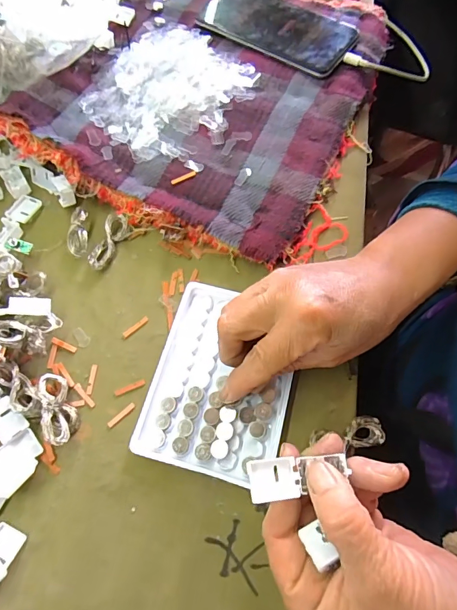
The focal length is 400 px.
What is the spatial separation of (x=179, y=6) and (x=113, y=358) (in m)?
0.401

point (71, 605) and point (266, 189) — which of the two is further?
point (266, 189)

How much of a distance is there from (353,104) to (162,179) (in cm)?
19.2

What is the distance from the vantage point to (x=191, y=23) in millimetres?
434

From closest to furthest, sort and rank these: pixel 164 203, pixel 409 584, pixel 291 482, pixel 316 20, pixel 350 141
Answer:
pixel 409 584, pixel 291 482, pixel 164 203, pixel 350 141, pixel 316 20

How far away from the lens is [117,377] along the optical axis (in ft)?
0.969

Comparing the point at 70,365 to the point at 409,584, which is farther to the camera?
the point at 70,365

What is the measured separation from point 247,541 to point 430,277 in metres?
0.203

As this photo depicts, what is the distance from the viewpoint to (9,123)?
341 mm

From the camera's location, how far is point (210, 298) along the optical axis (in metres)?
0.314

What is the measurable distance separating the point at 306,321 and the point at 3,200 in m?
0.303

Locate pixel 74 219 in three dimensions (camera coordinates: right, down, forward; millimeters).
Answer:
(-131, -73, 343)

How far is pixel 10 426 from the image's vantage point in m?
0.271

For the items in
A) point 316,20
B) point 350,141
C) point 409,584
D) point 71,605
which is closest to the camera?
point 409,584

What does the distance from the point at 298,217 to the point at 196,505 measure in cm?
22.4

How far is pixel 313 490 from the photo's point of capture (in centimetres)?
19.9

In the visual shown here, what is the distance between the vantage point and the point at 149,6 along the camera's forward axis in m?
0.446

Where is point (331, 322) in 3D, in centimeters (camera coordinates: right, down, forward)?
(5.8, 1.0, 22.9)

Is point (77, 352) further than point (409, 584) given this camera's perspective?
Yes

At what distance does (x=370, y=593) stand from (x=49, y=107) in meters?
0.430

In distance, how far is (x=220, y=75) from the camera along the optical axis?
389mm

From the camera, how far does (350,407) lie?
0.279 m

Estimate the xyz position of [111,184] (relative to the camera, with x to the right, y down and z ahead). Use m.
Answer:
(-0.100, -0.103, 0.344)
